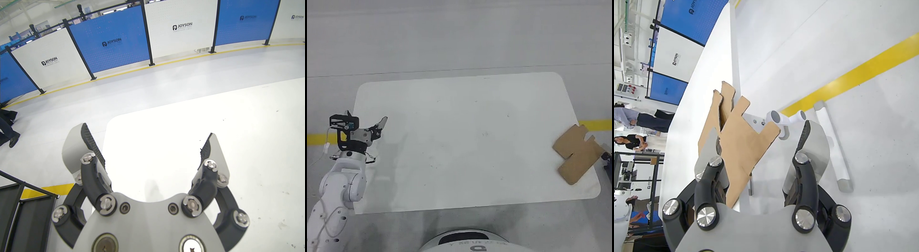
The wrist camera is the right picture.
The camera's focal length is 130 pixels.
### Could you tell me how far apart the carton seen at (741,139) and the spot at pixel (691,108) really are?
Approx. 37.1 centimeters

### Distance, the spot at pixel (745,160) to the spot at pixel (764,14)?
Approx. 187.1 centimeters

### Checking: how far is the spot at pixel (884,18) from the spot at pixel (788,30)?
Approx. 72.6 centimeters

### Which sits closer to the camera, the carton seen at (741,139) or the spot at pixel (691,108), in this frame?
The carton seen at (741,139)

### Is the spot at pixel (891,156) less than 88 centimeters from the camera?
Yes

### Who is nearer to the camera, the spot at pixel (745,160) or the spot at pixel (788,30)?
The spot at pixel (745,160)

### What is the distance between the camera and the spot at pixel (884,18)?
Approx. 60.6 centimeters

### Given the spot at pixel (764,14) and the spot at pixel (806,105), return the one farther from the camera.
The spot at pixel (764,14)

